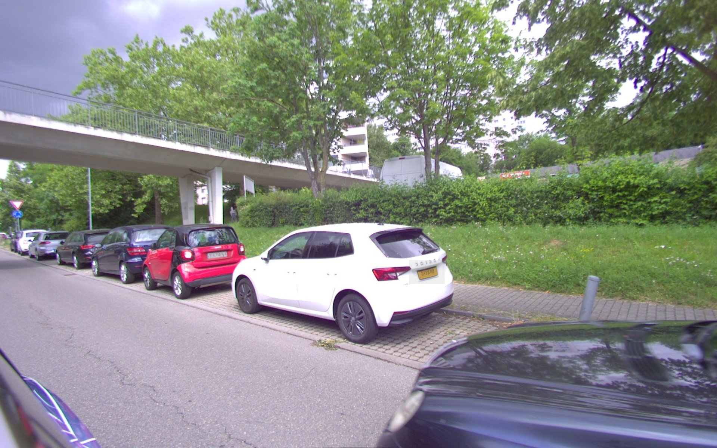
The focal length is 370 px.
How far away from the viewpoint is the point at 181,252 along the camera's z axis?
7.89m

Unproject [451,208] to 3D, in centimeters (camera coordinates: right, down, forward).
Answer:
(305, -42, 1149)

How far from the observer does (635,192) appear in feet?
29.0

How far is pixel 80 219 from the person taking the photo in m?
35.5

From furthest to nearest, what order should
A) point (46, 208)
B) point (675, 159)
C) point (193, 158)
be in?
1. point (46, 208)
2. point (193, 158)
3. point (675, 159)

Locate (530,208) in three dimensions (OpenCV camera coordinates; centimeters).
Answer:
(490, -39, 1030)

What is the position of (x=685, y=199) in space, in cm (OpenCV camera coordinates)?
(739, -50, 828)

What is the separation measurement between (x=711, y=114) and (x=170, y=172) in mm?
24233

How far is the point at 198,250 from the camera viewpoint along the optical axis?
26.2 ft

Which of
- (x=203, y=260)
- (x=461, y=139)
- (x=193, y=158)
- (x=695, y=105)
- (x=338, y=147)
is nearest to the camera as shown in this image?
(x=695, y=105)

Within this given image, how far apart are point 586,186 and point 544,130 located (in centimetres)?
251

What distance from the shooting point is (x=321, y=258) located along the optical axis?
5234mm

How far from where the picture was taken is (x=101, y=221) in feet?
120

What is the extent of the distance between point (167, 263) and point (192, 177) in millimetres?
17601

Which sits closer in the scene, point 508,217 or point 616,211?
point 616,211

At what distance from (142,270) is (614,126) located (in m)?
10.0

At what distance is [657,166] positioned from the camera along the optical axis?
8551mm

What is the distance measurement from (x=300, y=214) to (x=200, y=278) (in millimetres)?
7596

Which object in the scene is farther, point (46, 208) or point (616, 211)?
point (46, 208)

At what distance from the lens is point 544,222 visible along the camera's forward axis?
1004 cm

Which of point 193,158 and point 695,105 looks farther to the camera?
point 193,158

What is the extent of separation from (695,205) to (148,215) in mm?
45708

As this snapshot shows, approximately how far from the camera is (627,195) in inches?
354
